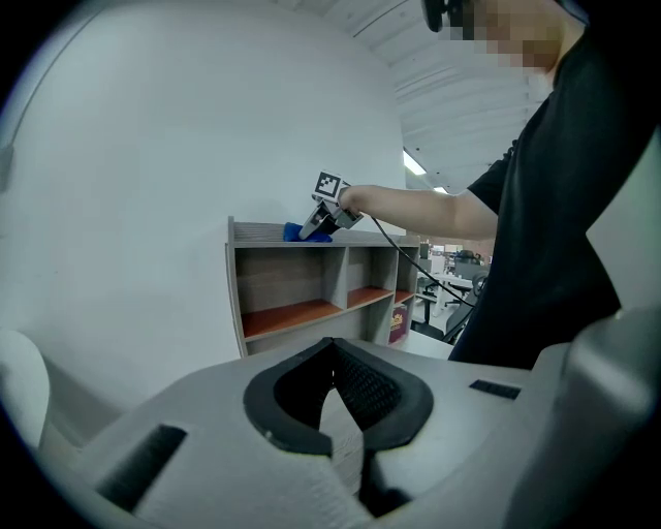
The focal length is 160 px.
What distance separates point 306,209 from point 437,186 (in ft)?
12.966

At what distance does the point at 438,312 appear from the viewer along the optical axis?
260.8 cm

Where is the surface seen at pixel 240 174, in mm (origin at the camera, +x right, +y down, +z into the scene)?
(-258, -247, 371)

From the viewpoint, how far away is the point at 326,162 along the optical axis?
0.538m

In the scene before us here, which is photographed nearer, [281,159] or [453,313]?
[281,159]

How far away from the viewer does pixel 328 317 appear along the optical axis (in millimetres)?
455

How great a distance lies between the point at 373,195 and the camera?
36.0cm

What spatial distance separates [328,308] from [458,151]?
10.720 feet

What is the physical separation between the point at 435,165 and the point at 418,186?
1148 millimetres

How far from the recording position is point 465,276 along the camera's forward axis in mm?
2207

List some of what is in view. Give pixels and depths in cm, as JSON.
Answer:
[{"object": "cloth", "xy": [291, 234], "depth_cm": 42.7}]

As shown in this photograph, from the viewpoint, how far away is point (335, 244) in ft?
1.450

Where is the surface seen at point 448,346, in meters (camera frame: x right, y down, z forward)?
(0.717, 0.523, 0.747)

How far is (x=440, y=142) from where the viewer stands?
5.856ft

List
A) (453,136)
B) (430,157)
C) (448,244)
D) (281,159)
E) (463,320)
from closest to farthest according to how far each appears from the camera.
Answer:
(281,159) < (463,320) < (453,136) < (430,157) < (448,244)

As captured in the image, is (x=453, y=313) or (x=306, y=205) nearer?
(x=306, y=205)

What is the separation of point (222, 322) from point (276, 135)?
23.95 inches

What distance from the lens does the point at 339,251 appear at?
0.489 m
